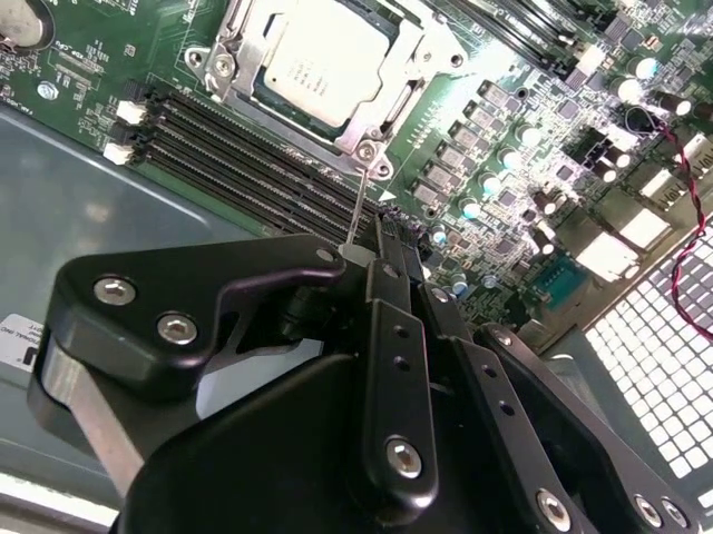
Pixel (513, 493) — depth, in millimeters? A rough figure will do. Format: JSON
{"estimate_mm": 67}
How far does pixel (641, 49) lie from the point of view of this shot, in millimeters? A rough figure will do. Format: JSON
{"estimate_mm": 178}
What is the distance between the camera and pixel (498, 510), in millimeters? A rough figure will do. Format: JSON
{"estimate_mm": 68}
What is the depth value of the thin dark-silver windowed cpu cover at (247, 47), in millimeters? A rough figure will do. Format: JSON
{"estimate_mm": 176}
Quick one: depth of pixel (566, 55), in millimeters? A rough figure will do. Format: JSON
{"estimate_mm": 171}
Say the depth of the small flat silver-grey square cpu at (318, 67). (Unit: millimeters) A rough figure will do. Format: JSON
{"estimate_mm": 178}
